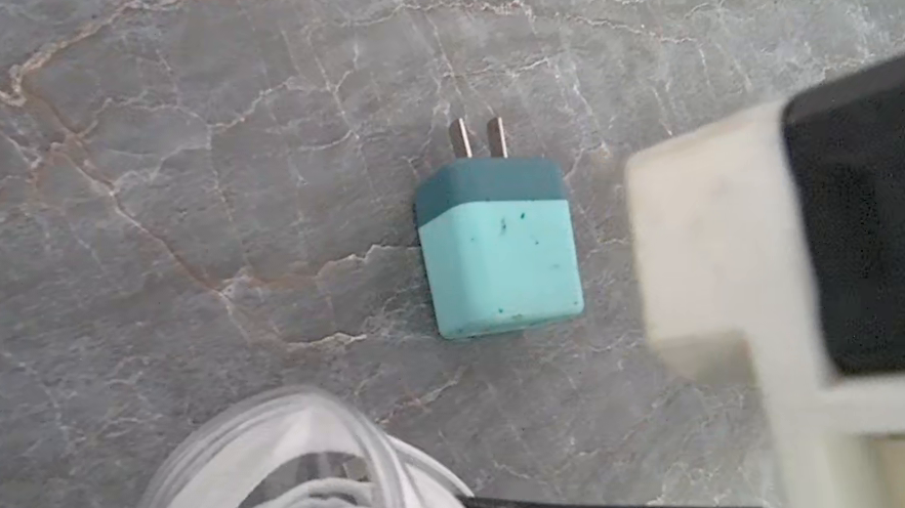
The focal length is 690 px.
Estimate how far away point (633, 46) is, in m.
0.276
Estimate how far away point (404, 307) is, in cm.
20.5
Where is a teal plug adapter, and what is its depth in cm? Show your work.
Location: (494, 212)
Edge pixels: (484, 157), (511, 329)
Size in pixels = √((511 - 484)² + (329 - 157)²) = 174 px
Actual size ≈ 4.6 cm
Depth = focal length · actual size / size in pixels = 690 · 4.6 / 174 = 18.2 cm
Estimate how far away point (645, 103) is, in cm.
27.3
